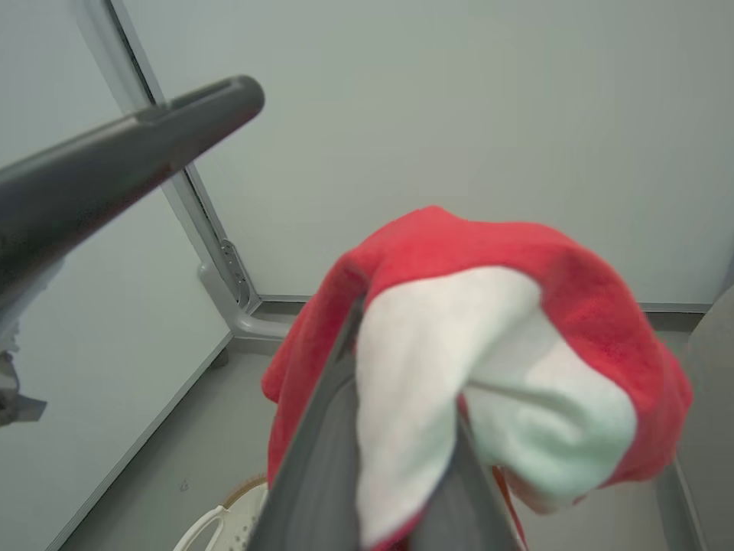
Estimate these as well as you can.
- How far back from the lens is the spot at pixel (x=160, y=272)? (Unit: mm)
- About 670 millimetres
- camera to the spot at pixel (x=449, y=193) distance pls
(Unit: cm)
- About 64.3 centimetres
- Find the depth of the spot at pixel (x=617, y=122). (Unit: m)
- About 0.509 metres
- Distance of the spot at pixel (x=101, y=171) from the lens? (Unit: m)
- About 0.104 metres
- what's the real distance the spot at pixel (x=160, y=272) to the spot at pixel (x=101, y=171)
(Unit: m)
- About 0.638 metres
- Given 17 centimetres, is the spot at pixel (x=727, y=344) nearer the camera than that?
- No
